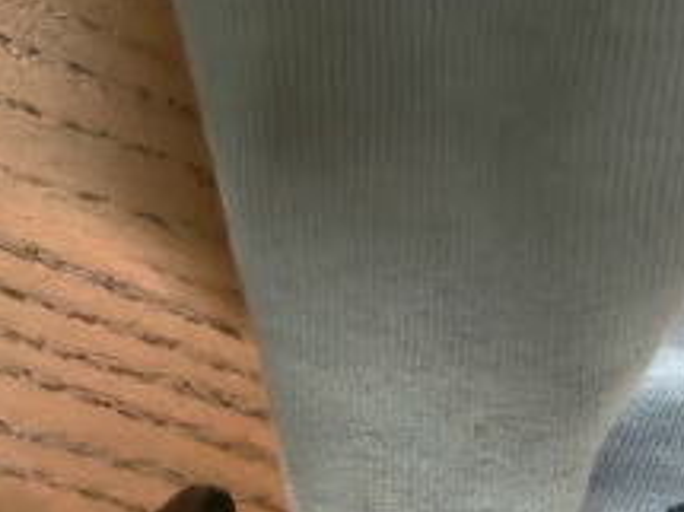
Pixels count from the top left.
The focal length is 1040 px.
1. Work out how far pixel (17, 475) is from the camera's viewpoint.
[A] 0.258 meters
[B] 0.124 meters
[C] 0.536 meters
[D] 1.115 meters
[B] 0.124 meters
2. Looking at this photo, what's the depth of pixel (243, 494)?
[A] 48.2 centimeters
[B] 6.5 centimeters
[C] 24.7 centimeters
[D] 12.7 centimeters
[D] 12.7 centimeters
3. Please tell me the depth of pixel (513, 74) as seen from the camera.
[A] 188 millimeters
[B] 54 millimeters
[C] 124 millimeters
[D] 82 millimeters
[D] 82 millimeters
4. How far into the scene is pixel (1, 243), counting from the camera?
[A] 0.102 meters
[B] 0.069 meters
[A] 0.102 meters
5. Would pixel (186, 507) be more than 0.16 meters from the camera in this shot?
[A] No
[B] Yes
[A] No
